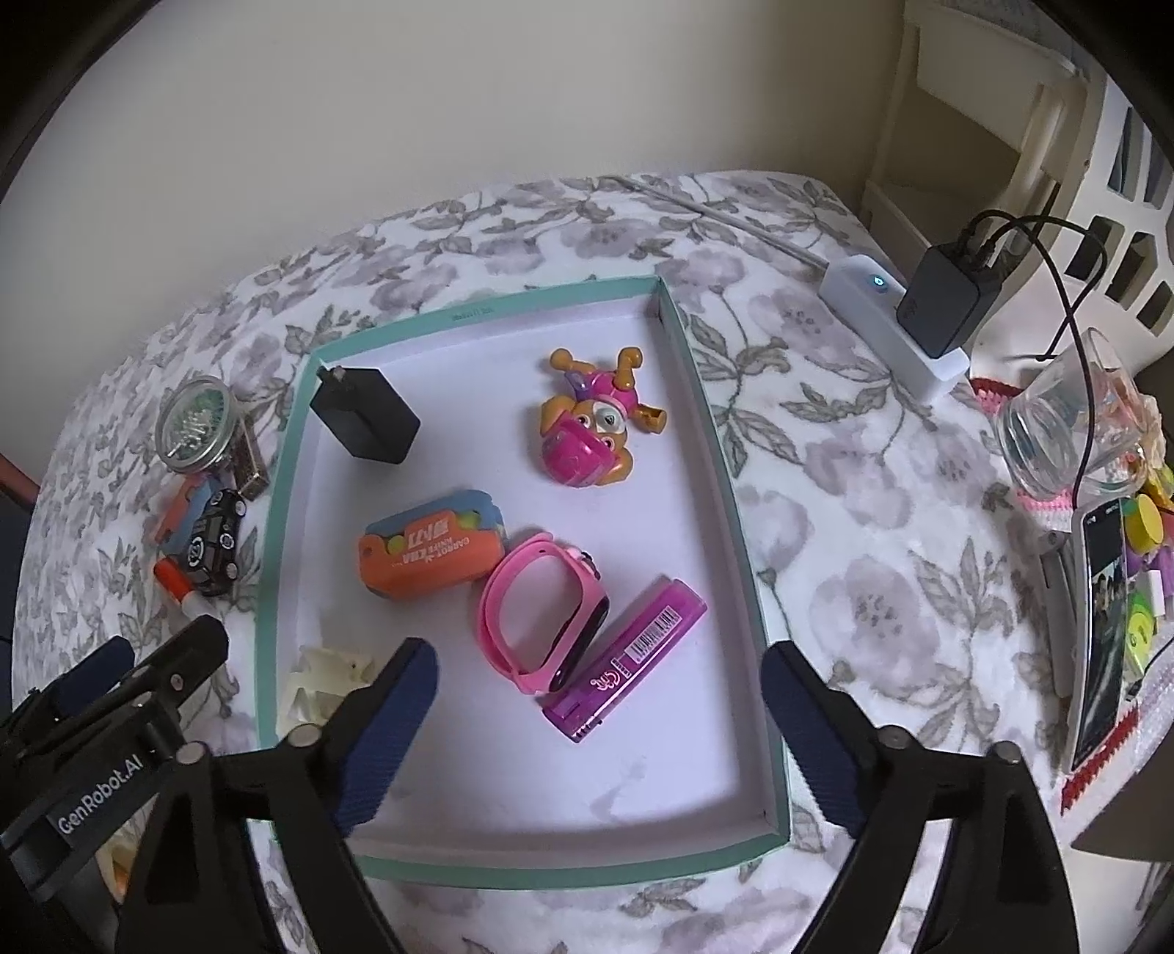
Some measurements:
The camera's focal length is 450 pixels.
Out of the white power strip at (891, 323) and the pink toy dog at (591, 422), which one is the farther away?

The white power strip

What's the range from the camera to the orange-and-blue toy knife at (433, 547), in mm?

About 188mm

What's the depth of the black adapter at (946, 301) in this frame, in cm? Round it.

About 18cm

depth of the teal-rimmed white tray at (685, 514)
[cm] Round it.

About 21cm

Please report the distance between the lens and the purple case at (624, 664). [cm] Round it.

About 17cm

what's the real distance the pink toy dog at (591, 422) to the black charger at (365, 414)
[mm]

About 111mm

